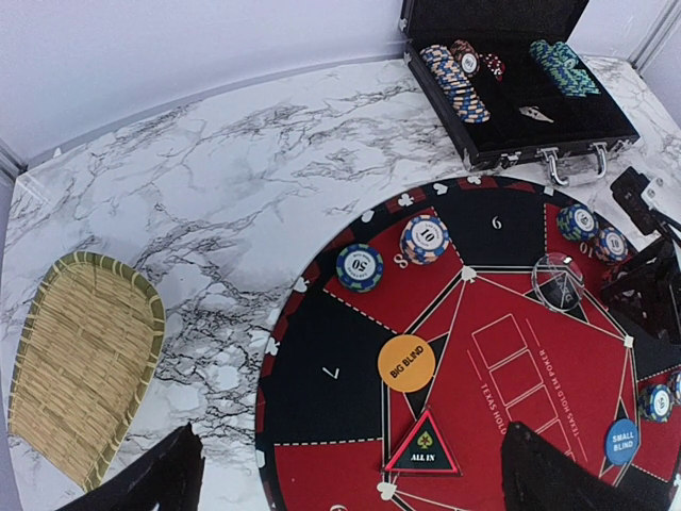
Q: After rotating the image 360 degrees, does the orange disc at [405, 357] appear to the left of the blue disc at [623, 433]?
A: Yes
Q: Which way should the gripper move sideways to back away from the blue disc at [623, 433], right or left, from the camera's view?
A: Left
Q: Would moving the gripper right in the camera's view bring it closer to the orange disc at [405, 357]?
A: Yes
